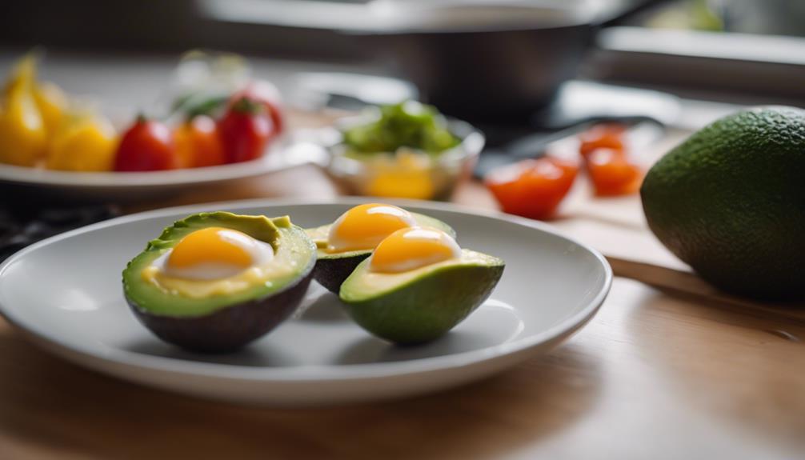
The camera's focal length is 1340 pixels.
the small glass bowl at (409,167) measured length (cm) = 9.3
the yellow fruit at (83,146) breadth (cm) = 4.8
camera depth of the cherry tomato at (532,186) (cm) = 84.1
est. distance the cherry tomato at (532,186) to the avocado half at (222,308) (cm) = 32.3
the avocado half at (222,308) est. width (cm) = 8.1
width (the cherry tomato at (532,186)) (cm) = 3.7
